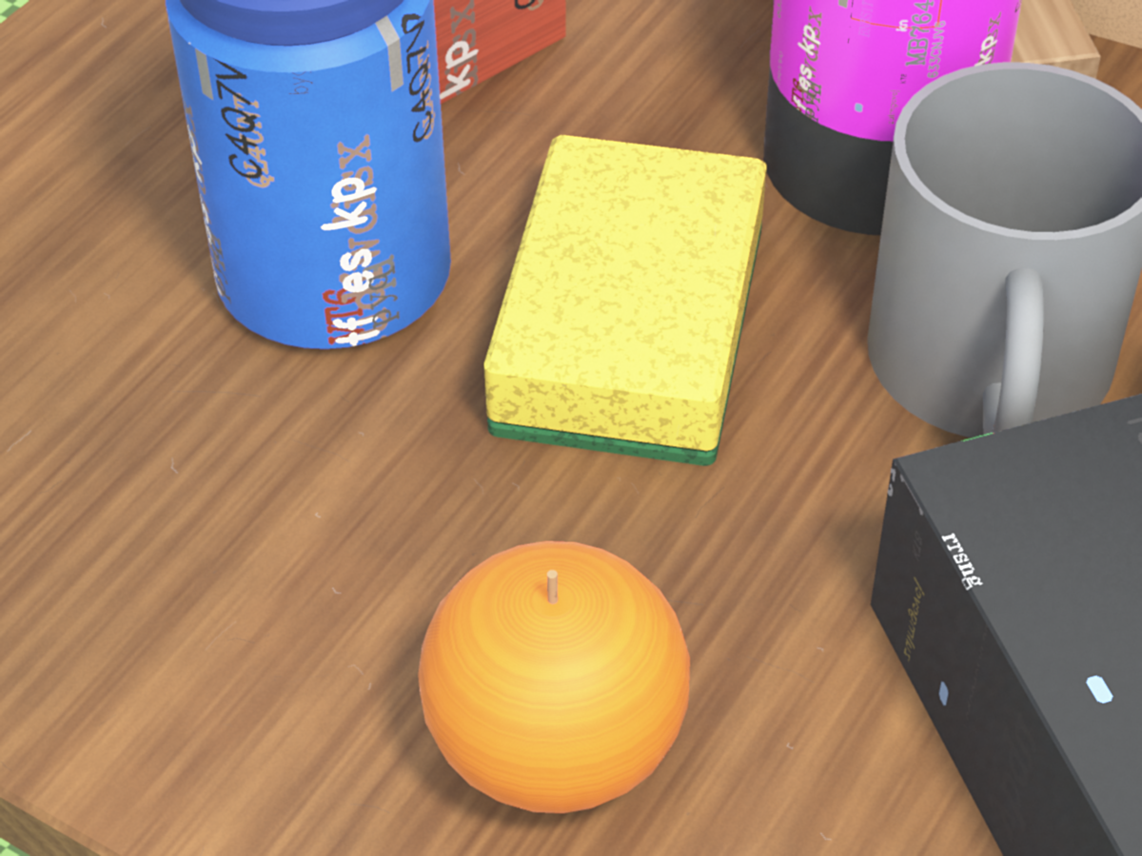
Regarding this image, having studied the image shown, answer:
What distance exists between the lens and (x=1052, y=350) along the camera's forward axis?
24.52 inches

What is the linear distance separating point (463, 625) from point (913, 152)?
0.210 metres

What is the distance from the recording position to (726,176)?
684mm

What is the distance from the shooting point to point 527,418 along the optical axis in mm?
643

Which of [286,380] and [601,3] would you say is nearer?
[286,380]

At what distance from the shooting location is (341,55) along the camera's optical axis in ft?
1.944

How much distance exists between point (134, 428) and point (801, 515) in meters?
0.200

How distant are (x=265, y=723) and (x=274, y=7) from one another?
0.190m

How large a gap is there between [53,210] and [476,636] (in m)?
0.269

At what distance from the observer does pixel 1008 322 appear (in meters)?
0.588

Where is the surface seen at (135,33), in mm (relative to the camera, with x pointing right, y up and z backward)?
(-155, 141, -784)

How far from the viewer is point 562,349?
24.99 inches

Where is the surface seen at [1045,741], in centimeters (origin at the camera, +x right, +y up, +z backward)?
(11.0, -7.3, -51.0)

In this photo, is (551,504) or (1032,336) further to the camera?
(551,504)

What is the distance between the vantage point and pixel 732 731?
0.583 meters

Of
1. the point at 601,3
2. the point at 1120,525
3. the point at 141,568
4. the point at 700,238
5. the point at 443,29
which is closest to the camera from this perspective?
the point at 1120,525

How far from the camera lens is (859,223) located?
70.8 cm

